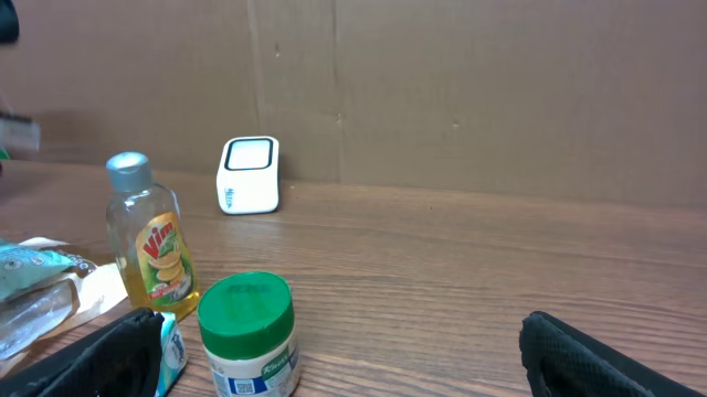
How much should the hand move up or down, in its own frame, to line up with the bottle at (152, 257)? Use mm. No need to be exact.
Down 106mm

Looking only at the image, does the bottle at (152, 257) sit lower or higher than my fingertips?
Higher

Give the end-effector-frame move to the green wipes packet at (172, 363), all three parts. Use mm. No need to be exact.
Left 141mm, then down 165mm, then forward 128mm

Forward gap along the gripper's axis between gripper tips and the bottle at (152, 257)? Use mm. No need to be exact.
188mm

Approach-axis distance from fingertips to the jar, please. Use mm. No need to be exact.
119mm

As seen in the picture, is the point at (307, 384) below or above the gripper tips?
Below

